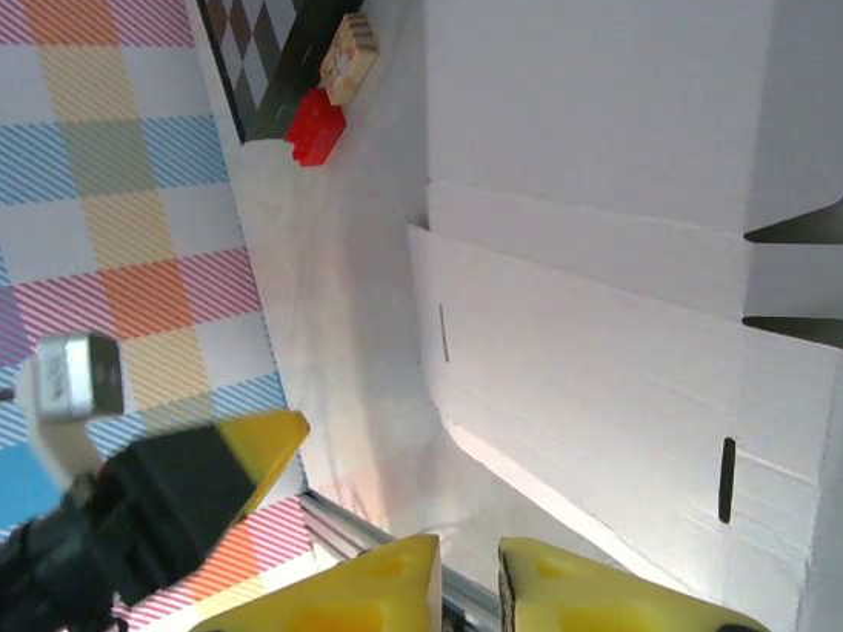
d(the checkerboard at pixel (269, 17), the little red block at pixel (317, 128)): 7.8 cm.
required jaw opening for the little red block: 3.4 cm.
